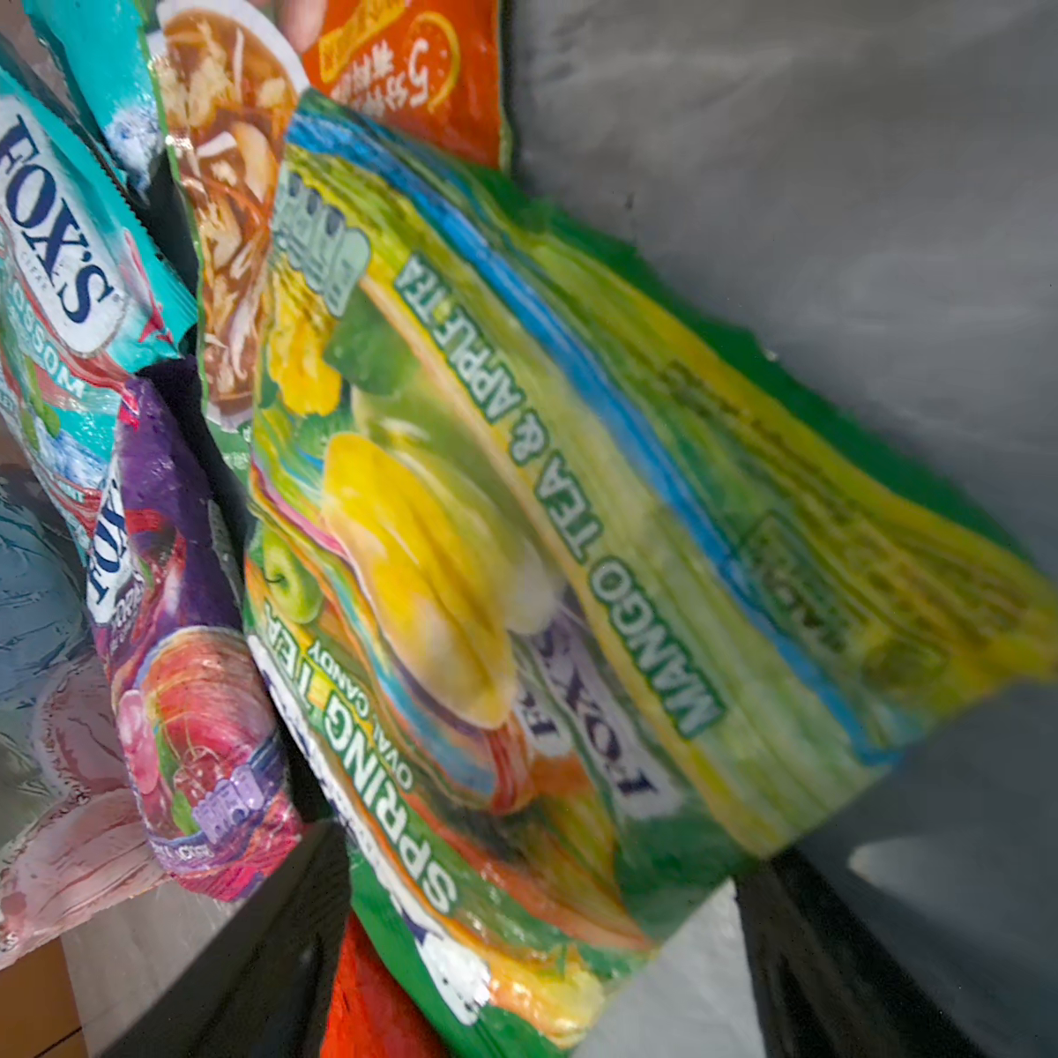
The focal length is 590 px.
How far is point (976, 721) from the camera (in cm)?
7.5
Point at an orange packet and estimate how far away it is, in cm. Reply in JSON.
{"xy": [404, 60], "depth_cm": 10.8}
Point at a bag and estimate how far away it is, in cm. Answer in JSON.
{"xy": [192, 707], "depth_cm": 16.6}
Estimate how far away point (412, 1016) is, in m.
0.144
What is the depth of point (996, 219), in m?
0.068
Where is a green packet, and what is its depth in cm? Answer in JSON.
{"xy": [622, 604], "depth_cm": 6.8}
